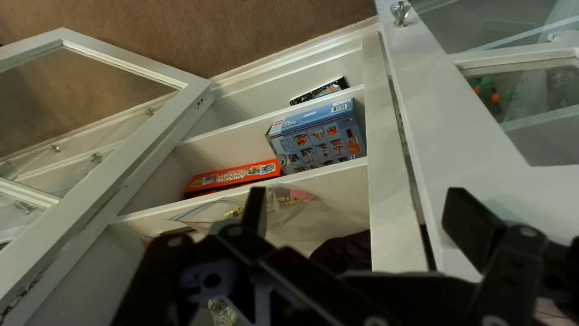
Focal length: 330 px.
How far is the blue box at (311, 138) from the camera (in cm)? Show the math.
True size ≈ 19.4 cm
Endpoints: (272, 148), (358, 127)
Size in pixels = √((358 − 272)² + (148 − 127)²) = 89 px
Depth = focal length × true size ÷ size in pixels = 330 × 19.4 ÷ 89 = 71.9 cm
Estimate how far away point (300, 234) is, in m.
0.568
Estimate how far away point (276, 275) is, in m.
0.086
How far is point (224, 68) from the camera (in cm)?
115.2
